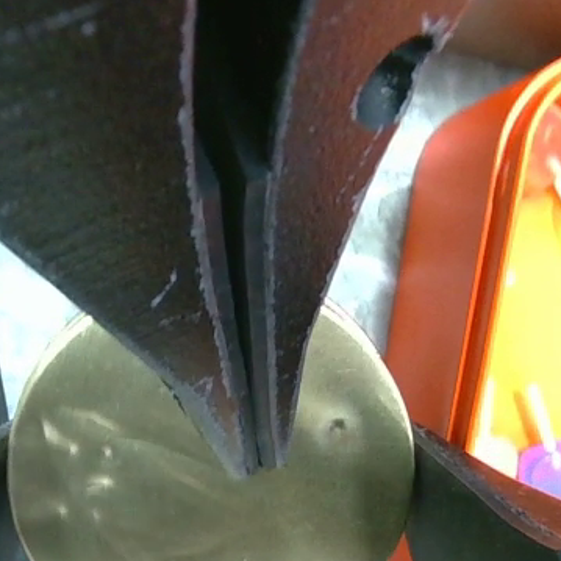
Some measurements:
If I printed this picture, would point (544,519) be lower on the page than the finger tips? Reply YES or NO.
YES.
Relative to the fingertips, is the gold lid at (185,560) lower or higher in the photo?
Lower.
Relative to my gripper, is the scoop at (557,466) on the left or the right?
Right.
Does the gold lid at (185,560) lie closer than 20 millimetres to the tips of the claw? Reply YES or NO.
NO.
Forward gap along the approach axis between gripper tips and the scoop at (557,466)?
Roughly 15 millimetres.
